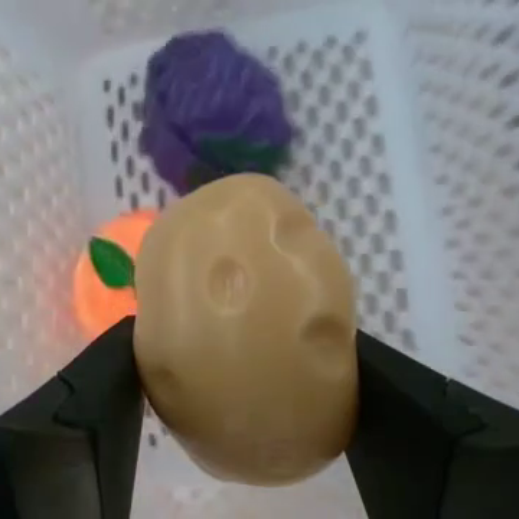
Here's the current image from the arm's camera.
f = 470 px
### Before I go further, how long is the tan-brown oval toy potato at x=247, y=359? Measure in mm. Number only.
58

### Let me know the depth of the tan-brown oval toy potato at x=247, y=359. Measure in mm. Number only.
77

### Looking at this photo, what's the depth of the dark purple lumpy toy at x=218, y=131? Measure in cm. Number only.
13.7

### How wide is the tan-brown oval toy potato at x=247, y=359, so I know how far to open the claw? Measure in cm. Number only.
3.9

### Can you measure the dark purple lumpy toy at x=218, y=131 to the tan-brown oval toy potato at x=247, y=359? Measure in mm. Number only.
81

